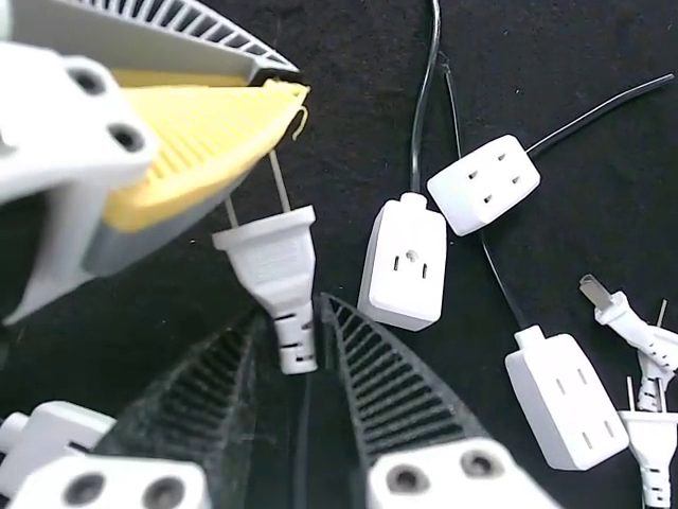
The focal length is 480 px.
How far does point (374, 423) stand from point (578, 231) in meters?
0.198

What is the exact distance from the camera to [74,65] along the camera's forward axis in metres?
0.072

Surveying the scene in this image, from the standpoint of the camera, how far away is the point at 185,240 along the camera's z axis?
0.194 meters

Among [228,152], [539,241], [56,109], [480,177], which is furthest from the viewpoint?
[539,241]

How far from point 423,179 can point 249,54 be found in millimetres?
130

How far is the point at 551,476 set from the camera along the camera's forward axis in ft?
0.658

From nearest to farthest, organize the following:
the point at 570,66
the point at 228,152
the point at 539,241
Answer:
1. the point at 228,152
2. the point at 539,241
3. the point at 570,66

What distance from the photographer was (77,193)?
68mm

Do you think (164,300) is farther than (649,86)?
No

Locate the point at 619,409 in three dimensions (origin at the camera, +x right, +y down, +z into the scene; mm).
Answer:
(129, 73, 218)

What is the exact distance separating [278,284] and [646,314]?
0.208 meters

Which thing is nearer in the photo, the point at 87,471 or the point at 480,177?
the point at 87,471

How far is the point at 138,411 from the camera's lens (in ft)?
0.282

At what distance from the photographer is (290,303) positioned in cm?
11.7

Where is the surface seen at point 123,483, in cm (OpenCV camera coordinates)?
(-3.1, 3.4, 7.0)

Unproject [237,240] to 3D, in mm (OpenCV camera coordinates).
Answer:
(-22, -2, 111)

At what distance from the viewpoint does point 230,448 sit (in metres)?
0.088

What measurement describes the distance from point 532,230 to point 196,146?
0.191 metres

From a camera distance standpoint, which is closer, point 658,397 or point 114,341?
point 114,341

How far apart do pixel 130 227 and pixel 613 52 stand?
31.4 cm

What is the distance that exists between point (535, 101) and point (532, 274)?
99 mm

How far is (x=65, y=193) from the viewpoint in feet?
0.220

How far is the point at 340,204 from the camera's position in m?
0.216
